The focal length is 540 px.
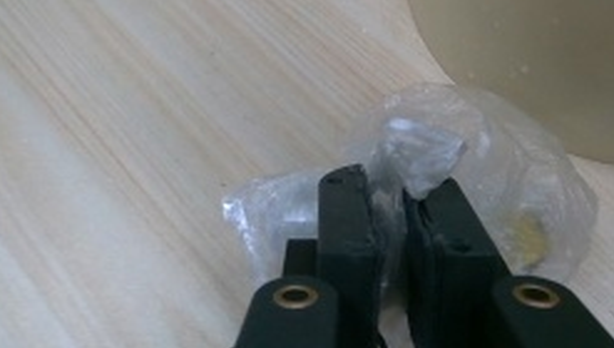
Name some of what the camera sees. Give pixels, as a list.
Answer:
- crumpled clear plastic wrapper [458, 170]

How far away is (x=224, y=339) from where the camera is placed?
0.432ft

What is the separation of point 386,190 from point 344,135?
0.163 ft

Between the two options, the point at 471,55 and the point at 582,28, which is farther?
the point at 471,55

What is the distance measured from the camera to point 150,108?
162mm

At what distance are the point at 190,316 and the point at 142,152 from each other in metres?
0.049

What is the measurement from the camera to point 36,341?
13.3 centimetres

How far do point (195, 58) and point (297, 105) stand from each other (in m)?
0.036

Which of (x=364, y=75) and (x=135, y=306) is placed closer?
(x=135, y=306)

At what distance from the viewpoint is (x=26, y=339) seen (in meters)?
0.134

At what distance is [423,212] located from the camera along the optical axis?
90mm

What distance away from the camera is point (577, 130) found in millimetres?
141

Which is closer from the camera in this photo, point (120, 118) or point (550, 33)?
point (550, 33)

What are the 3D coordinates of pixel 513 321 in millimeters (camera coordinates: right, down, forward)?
(25, 18, 65)

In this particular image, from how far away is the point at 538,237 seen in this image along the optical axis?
4.40 inches

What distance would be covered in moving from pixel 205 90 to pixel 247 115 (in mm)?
16

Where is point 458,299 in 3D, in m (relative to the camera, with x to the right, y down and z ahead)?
(0.022, 0.018, 0.076)

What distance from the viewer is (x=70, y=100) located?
0.164 metres
